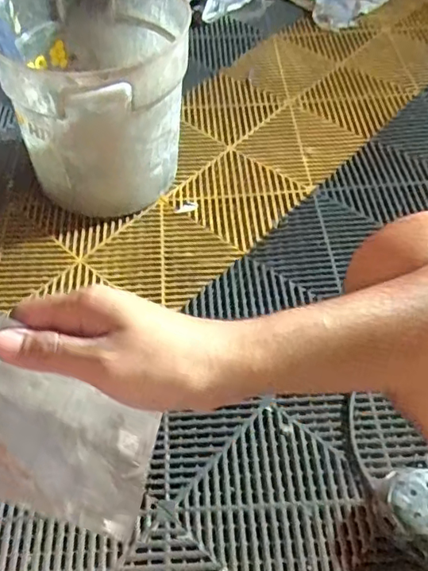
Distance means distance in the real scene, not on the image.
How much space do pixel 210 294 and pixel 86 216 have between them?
0.255 m

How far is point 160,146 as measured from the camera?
0.875 m

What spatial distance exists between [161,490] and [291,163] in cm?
62.9

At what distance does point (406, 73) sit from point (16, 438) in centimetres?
114.3

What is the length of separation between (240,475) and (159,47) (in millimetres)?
665

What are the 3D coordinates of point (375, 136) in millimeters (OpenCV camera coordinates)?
(304, -280, 1068)

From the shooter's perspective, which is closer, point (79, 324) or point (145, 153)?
point (79, 324)

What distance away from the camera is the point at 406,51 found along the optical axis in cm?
121.3

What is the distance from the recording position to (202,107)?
44.01 inches

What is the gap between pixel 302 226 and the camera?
3.090 ft

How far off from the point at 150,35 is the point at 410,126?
51.8 centimetres

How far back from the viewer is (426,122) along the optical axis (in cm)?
108.0

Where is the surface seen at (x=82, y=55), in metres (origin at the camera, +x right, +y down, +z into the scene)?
(-0.223, -0.389, 0.930)

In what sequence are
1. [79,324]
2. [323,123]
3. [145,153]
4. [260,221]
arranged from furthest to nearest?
1. [323,123]
2. [260,221]
3. [145,153]
4. [79,324]

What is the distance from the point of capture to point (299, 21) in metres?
1.270

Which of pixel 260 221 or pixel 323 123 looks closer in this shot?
pixel 260 221

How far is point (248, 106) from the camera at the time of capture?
113.7cm

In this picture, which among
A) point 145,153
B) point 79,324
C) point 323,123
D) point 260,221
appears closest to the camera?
point 79,324

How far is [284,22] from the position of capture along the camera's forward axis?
1.290 m

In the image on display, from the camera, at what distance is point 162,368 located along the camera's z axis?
0.273 metres

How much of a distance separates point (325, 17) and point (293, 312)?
3.831ft

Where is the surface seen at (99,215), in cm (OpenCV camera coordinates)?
(-19.8, -12.0, 94.3)
